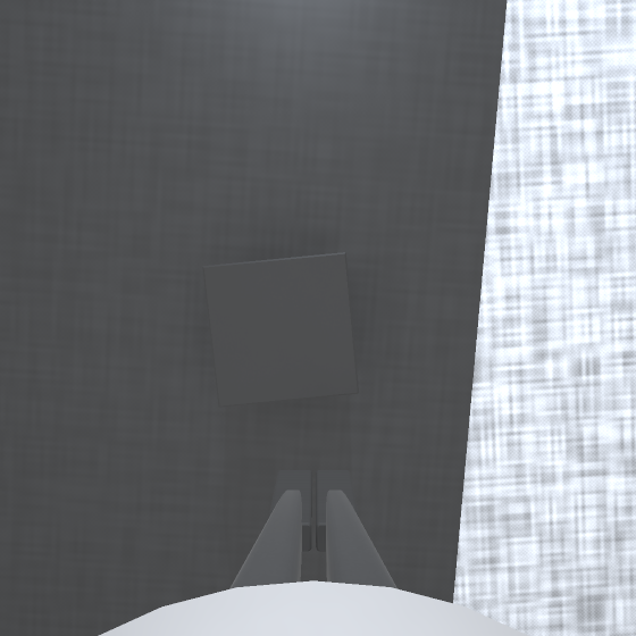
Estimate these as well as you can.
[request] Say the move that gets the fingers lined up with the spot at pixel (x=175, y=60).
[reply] The move is 2.5 in left and 6.5 in up.
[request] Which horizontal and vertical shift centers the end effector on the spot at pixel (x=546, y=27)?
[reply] Slide 4.3 in right and 7.2 in up.
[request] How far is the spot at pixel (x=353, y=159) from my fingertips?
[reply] The spot at pixel (x=353, y=159) is 5.6 in away.
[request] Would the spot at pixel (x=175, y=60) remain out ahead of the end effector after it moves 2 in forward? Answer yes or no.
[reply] Yes
